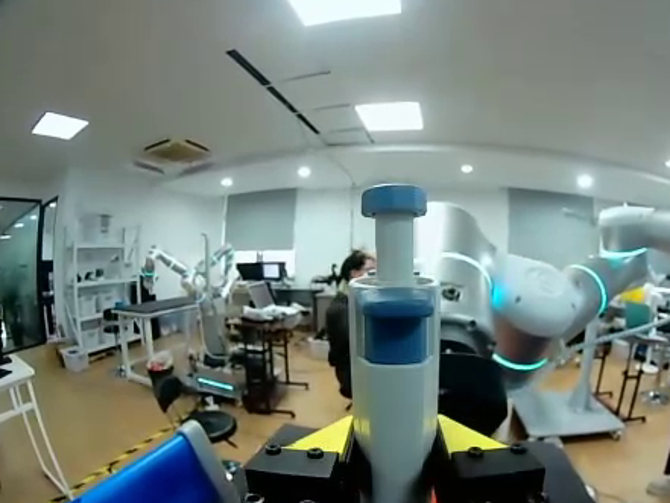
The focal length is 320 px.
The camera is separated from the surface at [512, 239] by 482 centimeters.
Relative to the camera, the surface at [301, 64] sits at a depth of 212 centimeters.
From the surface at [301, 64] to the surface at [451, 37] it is 107 centimeters.
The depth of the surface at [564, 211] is 192 centimeters.
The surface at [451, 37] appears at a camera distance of 164 centimeters.
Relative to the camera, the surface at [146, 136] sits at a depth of 306 centimeters.
